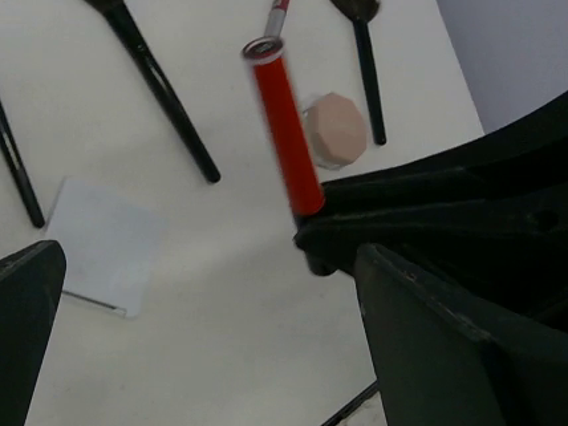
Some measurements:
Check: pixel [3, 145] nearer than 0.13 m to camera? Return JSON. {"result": false}
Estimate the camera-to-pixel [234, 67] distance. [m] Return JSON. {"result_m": 0.440}
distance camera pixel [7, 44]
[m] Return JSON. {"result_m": 0.315}
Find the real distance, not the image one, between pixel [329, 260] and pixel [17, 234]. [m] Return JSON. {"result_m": 0.207}
